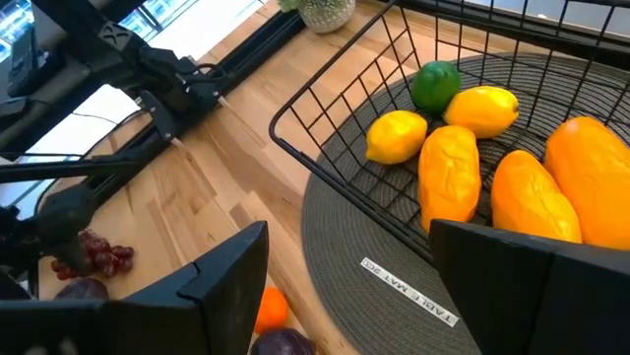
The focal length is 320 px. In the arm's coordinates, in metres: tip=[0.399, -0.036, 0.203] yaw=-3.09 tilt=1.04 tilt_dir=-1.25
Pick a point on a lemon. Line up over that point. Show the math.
Lemon: at (397, 133)
Spot straight below the gripper: (435, 333)
Gap right in the picture ≈ 0.003 m
Gap up in the picture ≈ 0.181 m
Picture right, in the arm's axes = (cos(yaw), sin(yaw)) = (cos(-3.09), sin(-3.09)) = (-0.999, -0.052)
Picture up, in the arm's axes = (-sin(yaw), cos(yaw)) = (0.052, -0.999)
Move = gap right × picture right + gap up × picture up = 0.003 × (-0.999, -0.052) + 0.181 × (0.052, -0.999) = (0.006, -0.181) m
Target = tip + move = (0.399, -0.036) + (0.006, -0.181) = (0.405, -0.217) m
Length of the move = √(0.006² + (-0.181)²) = 0.181 m
Lined up to begin with (within 0.02 m)? 0.181 ≥ 0.02, so no
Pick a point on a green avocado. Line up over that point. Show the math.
Green avocado: at (436, 83)
Spot straight below the gripper: (435, 333)
Gap right in the picture ≈ 0.054 m
Gap up in the picture ≈ 0.225 m
Picture right, in the arm's axes = (cos(yaw), sin(yaw)) = (cos(-3.09), sin(-3.09)) = (-0.999, -0.052)
Picture up, in the arm's axes = (-sin(yaw), cos(yaw)) = (0.052, -0.999)
Move = gap right × picture right + gap up × picture up = 0.054 × (-0.999, -0.052) + 0.225 × (0.052, -0.999) = (-0.042, -0.228) m
Target = tip + move = (0.399, -0.036) + (-0.042, -0.228) = (0.357, -0.264) m
Length of the move = √((-0.042)² + (-0.228)²) = 0.232 m
Lined up to begin with (within 0.02 m)? 0.232 ≥ 0.02, so no
